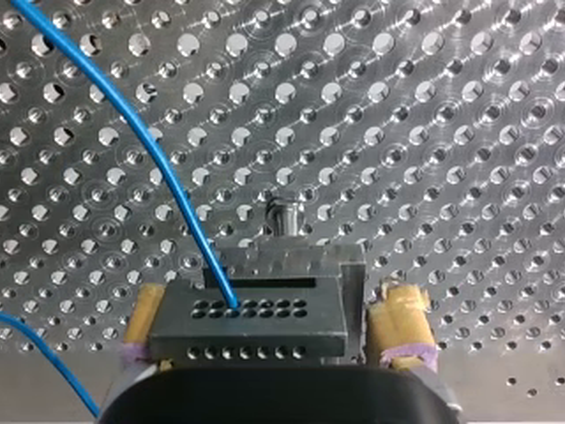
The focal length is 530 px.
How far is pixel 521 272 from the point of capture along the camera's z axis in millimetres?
280

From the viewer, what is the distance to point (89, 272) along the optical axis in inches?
10.99

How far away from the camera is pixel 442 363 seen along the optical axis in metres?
0.314

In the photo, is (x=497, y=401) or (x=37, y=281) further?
(x=497, y=401)

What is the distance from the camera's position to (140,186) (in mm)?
253

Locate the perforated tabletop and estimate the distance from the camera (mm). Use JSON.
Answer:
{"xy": [472, 133], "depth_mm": 240}

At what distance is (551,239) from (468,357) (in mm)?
87

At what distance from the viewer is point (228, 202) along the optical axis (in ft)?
0.845

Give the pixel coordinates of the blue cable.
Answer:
(159, 158)

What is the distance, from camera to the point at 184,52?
22.2 centimetres

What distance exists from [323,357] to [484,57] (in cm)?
16.5

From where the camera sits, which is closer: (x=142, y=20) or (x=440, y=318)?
(x=142, y=20)

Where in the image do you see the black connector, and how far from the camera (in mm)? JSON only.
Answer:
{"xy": [251, 322], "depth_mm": 113}

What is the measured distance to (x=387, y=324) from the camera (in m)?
0.121

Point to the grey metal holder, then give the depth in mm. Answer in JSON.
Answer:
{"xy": [352, 281], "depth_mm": 132}

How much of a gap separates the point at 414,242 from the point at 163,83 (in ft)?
0.469

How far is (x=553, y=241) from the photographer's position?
27.0cm

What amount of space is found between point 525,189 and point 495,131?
0.036 meters

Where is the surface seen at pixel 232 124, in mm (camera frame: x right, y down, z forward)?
(-22, -39, 238)

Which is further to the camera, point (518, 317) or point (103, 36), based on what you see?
point (518, 317)

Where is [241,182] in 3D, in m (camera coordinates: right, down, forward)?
(-0.020, -0.014, 0.253)
